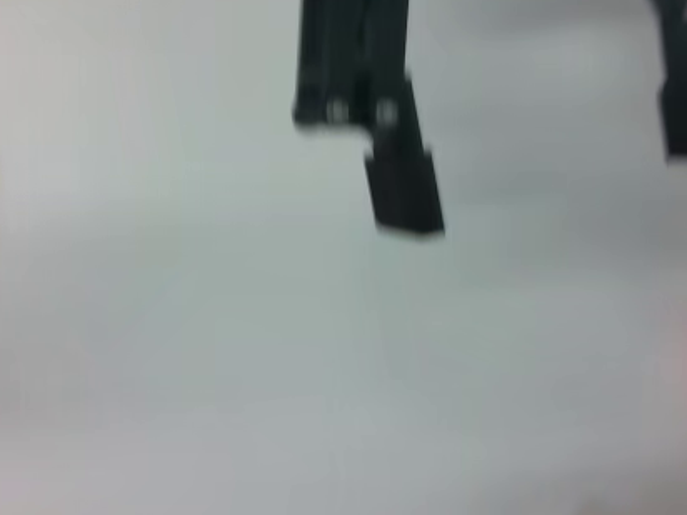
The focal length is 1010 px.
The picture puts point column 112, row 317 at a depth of 306 millimeters.
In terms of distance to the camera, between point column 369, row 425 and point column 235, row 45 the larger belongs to point column 235, row 45.
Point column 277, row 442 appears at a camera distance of 284 millimeters.
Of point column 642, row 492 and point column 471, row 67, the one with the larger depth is point column 471, row 67.
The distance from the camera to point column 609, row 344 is 288 millimeters.
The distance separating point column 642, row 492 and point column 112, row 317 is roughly 159 millimeters.
